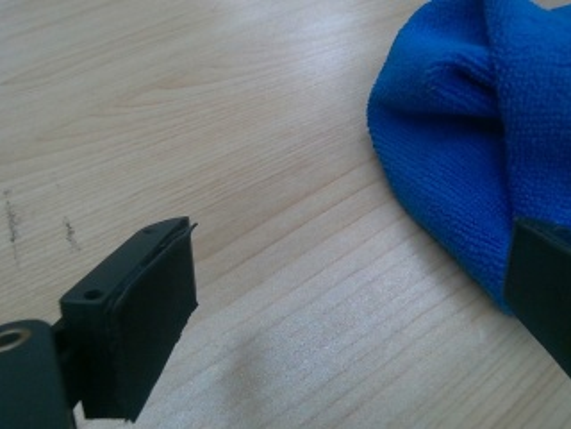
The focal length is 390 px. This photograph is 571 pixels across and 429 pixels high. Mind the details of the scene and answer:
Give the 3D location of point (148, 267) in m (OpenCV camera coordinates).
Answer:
(-0.026, 0.010, 0.076)

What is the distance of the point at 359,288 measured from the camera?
0.14m

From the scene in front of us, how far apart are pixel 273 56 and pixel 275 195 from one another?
9.4 cm

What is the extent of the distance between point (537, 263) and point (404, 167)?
8.1 centimetres

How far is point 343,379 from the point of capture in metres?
0.12

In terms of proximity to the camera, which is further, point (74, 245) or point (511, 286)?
point (74, 245)

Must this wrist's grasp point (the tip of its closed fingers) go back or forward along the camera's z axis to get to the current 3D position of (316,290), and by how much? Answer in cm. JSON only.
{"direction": "forward", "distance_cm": 2.7}

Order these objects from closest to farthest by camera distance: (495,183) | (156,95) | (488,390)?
(488,390)
(495,183)
(156,95)

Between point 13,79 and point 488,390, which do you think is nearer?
point 488,390

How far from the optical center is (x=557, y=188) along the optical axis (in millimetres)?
124

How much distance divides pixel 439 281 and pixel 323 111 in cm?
9.8

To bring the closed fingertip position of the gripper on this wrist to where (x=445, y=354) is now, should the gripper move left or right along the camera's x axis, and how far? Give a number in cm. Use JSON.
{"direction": "right", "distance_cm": 3.6}

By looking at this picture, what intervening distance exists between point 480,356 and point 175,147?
0.15m

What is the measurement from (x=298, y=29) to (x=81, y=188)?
0.483 ft

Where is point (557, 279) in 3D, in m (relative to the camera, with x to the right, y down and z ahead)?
(0.054, 0.013, 0.073)

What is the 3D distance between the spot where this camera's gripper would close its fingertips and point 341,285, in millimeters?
33

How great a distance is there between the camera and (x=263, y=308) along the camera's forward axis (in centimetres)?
13.9

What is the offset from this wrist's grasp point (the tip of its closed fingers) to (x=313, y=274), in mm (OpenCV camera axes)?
(-6, 15, 31)

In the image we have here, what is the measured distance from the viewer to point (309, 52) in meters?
0.21

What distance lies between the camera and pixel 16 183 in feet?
0.59

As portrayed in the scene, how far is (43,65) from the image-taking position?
226 mm

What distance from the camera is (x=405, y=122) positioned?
0.523ft

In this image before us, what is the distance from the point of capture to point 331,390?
0.12m

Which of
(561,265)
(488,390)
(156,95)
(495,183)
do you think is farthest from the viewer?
(156,95)

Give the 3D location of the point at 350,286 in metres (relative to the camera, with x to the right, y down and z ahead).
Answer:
(0.024, 0.026, 0.140)

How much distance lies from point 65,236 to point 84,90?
0.09m
